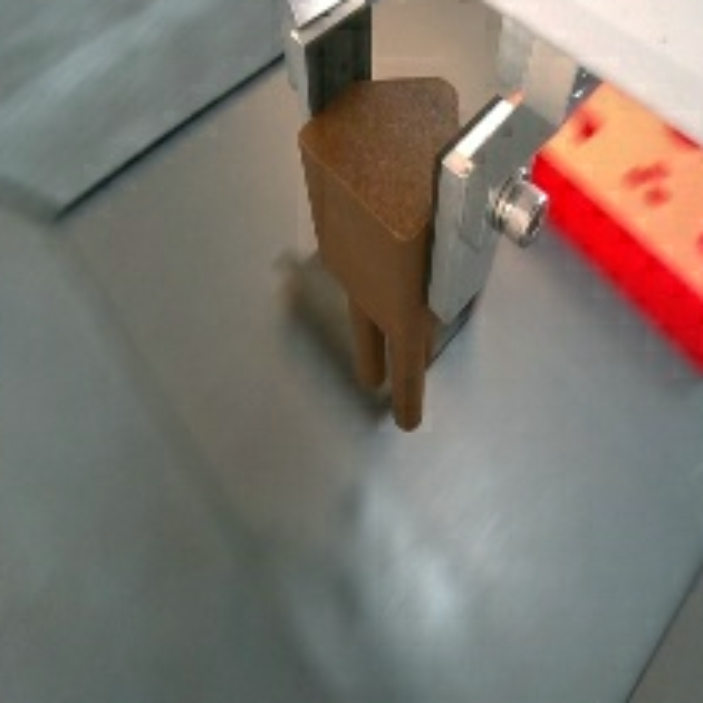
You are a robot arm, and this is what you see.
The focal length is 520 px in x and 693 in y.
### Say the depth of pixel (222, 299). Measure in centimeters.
43.1 centimeters.

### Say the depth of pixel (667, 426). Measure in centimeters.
39.0 centimeters.

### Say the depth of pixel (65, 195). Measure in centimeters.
45.7 centimeters.

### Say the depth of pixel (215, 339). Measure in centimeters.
41.7 centimeters.

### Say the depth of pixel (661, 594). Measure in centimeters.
34.8 centimeters.

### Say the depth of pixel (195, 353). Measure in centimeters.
41.4 centimeters.

